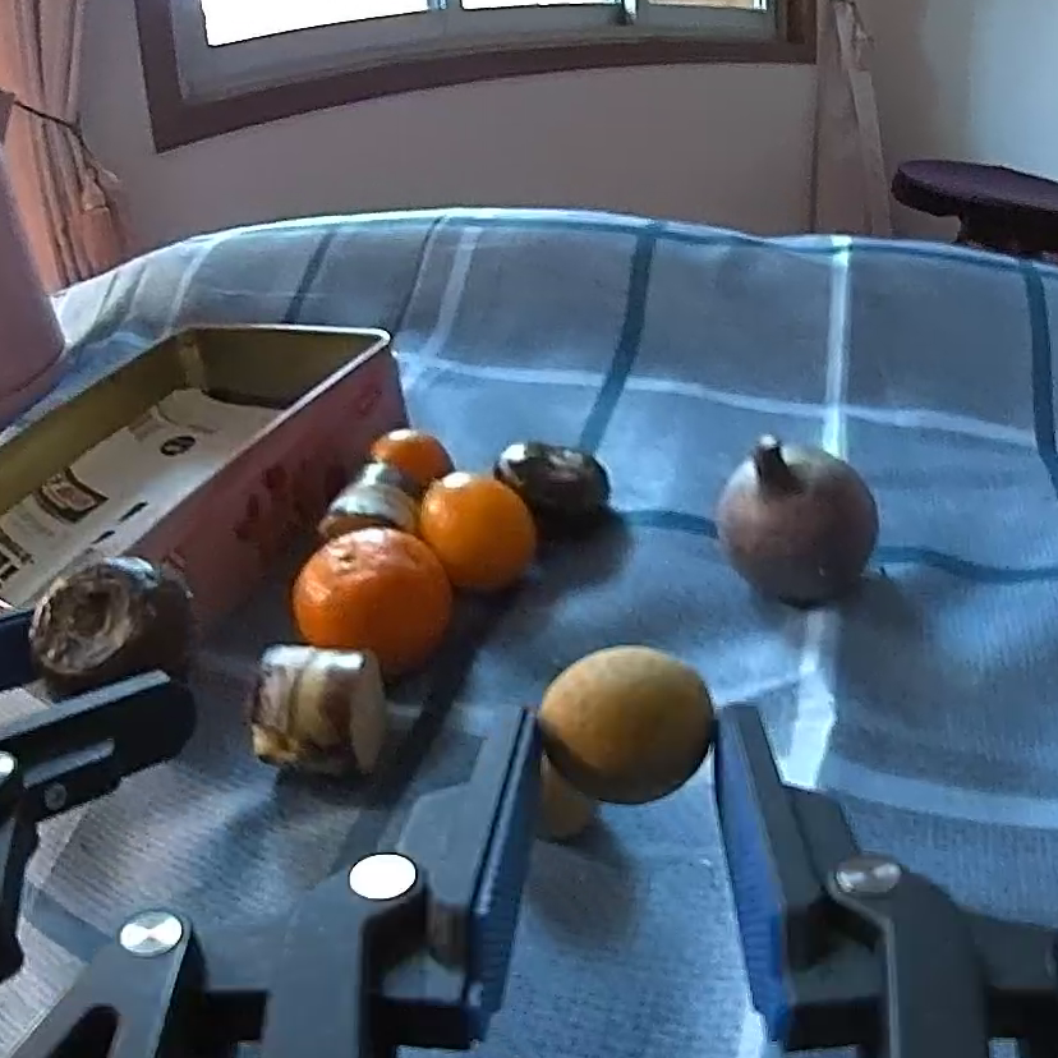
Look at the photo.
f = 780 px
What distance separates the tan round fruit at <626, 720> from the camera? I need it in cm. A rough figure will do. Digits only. 11
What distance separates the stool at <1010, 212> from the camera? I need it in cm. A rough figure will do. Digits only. 165
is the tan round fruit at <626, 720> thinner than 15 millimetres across no
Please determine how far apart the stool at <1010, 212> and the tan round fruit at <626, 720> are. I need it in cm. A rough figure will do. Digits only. 198
